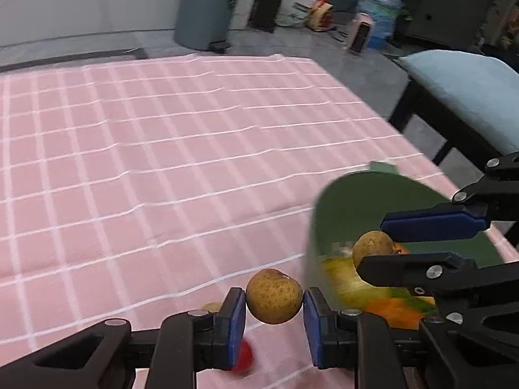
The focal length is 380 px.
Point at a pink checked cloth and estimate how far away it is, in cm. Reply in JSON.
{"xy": [37, 205], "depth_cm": 28.0}
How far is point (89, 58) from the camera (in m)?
1.220
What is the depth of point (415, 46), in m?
2.418
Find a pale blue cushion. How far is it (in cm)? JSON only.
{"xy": [479, 88], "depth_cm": 60.1}
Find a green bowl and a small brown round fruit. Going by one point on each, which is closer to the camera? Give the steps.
Green bowl: at (352, 208), depth ≈ 32.7 cm
Small brown round fruit: at (272, 293), depth ≈ 15.1 cm
Compare the depths: 15.1 < 32.7
Closer: small brown round fruit
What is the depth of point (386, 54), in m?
2.110
